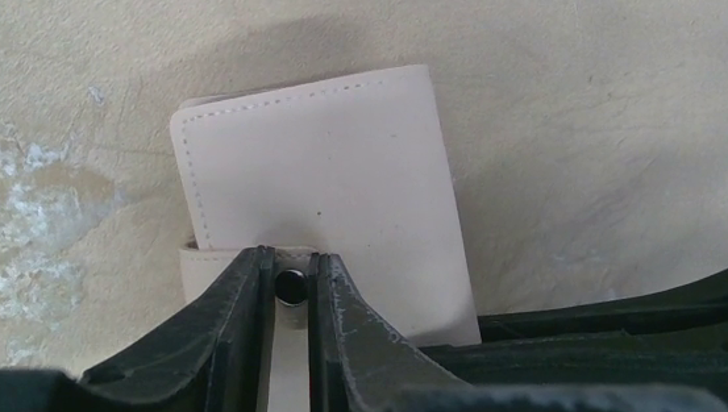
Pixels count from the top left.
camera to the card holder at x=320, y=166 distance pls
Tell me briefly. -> 14.8 cm from the camera.
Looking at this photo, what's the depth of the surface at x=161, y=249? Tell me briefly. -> The camera is 16.8 cm from the surface at x=161, y=249.
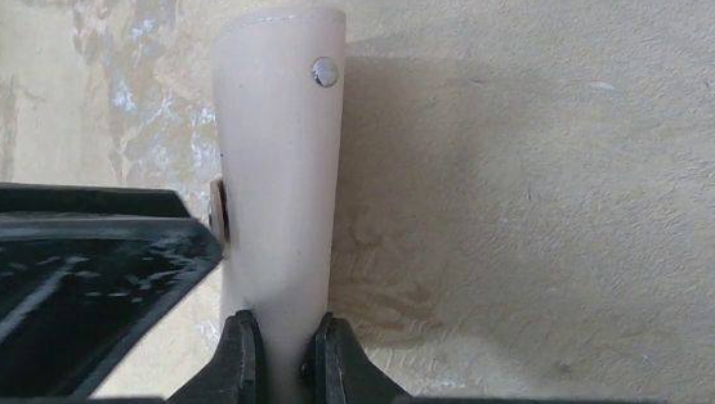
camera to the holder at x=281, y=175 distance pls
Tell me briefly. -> 13.0 cm from the camera.
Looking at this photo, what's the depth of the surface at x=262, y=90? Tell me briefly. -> The camera is 13.0 cm from the surface at x=262, y=90.
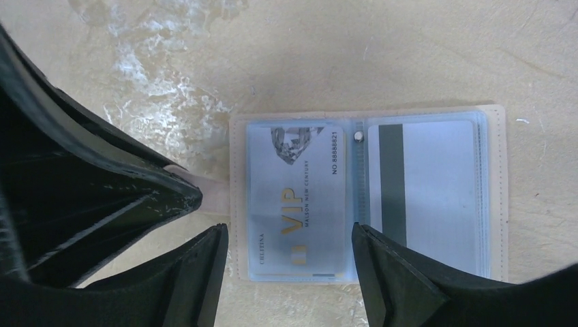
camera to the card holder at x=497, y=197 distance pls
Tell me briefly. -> 17.3 cm from the camera.
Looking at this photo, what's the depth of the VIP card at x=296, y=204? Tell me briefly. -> The camera is 18.6 cm from the VIP card at x=296, y=204.
